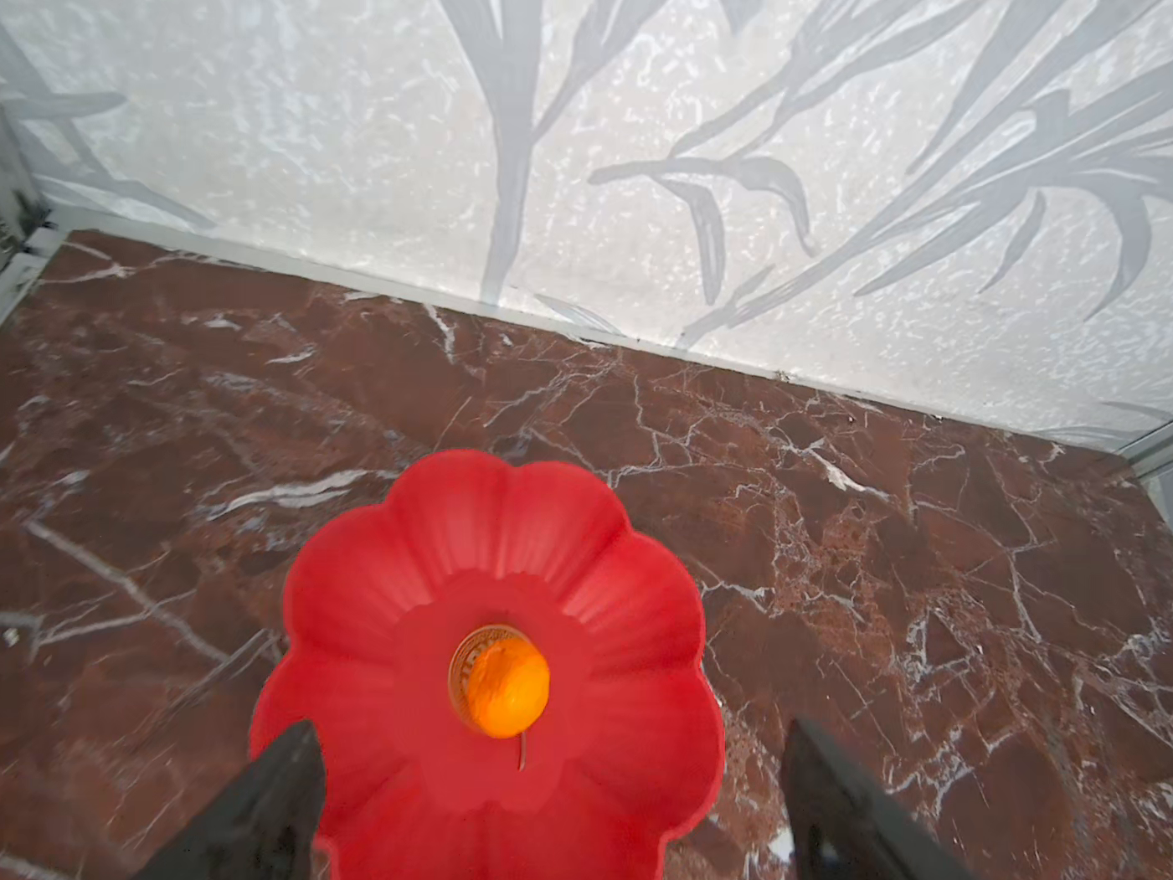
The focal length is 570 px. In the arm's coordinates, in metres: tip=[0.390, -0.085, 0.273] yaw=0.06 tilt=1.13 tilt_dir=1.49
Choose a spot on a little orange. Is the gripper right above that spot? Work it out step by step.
Little orange: at (506, 690)
Spot straight below the gripper: (410, 845)
Offset right in the image ≈ 0.040 m
Offset up in the image ≈ 0.064 m
Image right, in the arm's axes = (cos(yaw), sin(yaw)) = (cos(0.06), sin(0.06)) = (0.998, 0.060)
Image up, in the arm's axes = (-sin(yaw), cos(yaw)) = (-0.060, 0.998)
Move = offset right × image right + offset up × image up = 0.040 × (0.998, 0.060) + 0.064 × (-0.060, 0.998) = (0.036, 0.066) m
New position = tip + move = (0.390, -0.085) + (0.036, 0.066) = (0.426, -0.019) m
Distance to move = √(0.036² + 0.066²) = 0.075 m
Lined up (within 0.02 m)? 0.075 ≥ 0.02, so no
